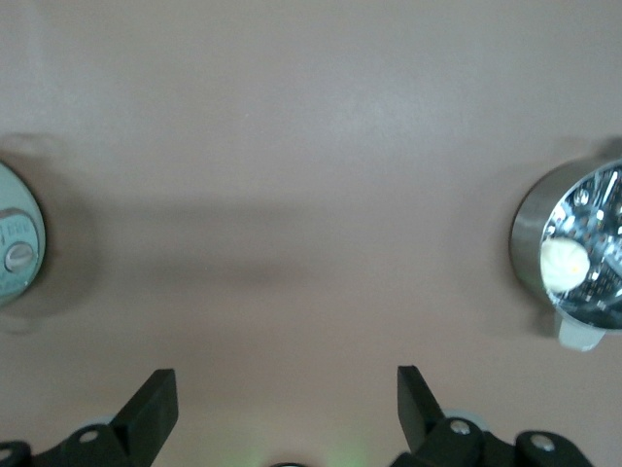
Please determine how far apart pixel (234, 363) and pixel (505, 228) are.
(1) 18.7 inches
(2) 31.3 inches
(1)
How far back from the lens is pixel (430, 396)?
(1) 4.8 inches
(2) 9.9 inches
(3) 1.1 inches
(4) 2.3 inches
(1)
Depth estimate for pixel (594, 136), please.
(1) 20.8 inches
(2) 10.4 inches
(1)
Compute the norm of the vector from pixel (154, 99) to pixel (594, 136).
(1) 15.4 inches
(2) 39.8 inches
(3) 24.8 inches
(3)
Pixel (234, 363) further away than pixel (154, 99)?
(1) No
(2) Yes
(2)
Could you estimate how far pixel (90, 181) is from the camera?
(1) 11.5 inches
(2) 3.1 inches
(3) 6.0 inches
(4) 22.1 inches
(4)
